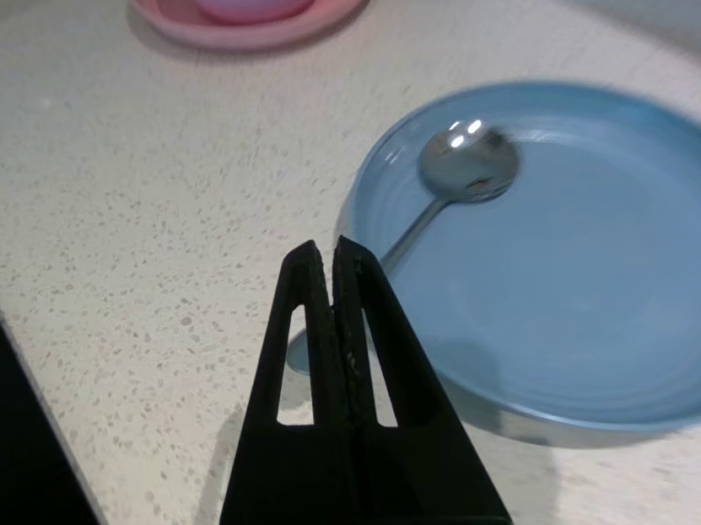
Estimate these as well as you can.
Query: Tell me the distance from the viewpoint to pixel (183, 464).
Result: ~8.9 in
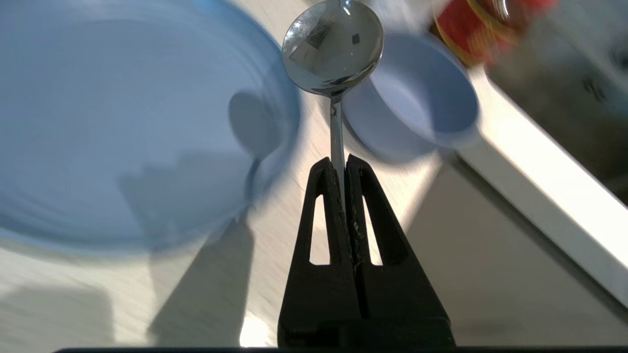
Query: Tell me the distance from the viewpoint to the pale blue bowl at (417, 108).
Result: ~11.7 in
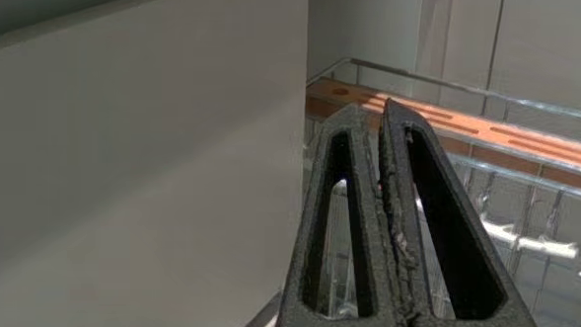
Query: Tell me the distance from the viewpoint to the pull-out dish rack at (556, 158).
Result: ~24.4 in
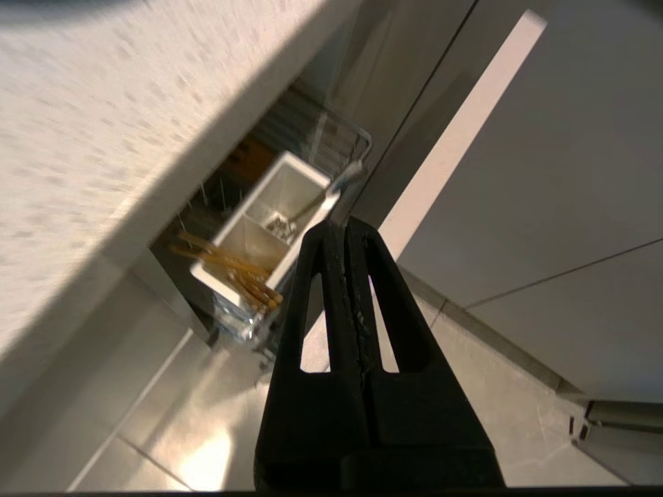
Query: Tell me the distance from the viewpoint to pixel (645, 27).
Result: ~14.5 in
